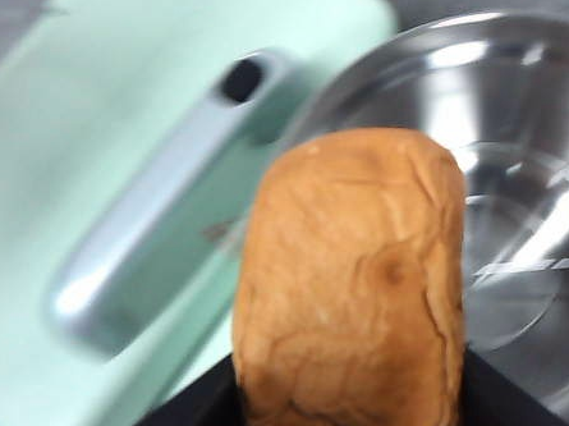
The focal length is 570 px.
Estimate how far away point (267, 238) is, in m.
0.10
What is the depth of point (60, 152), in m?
0.27
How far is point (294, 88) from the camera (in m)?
0.23
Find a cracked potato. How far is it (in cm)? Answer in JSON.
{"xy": [349, 335], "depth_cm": 9.7}
